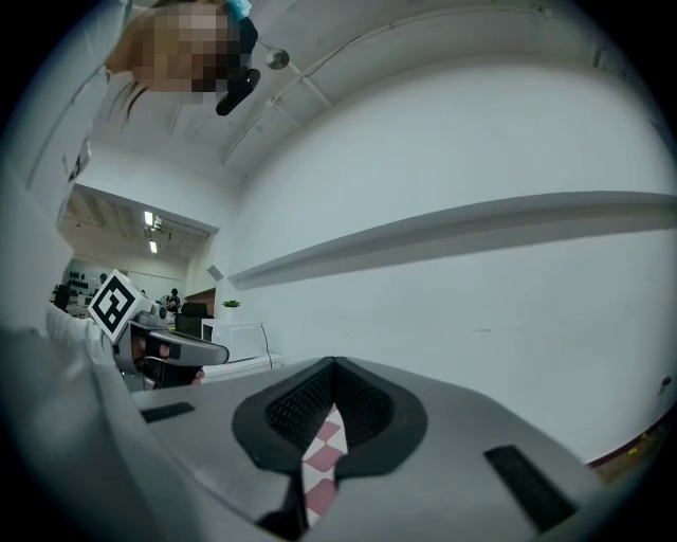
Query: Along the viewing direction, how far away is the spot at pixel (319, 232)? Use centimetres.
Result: Approx. 89.3 cm.
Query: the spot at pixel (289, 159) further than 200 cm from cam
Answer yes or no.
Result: No.
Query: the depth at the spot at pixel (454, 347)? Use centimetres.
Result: Approx. 55.9 cm.
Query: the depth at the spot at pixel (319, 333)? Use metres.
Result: Approx. 0.977 m.
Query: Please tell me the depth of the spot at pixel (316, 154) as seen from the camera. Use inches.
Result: Approx. 42.4 in.
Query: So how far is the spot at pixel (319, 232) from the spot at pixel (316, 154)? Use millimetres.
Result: Approx. 751 mm.
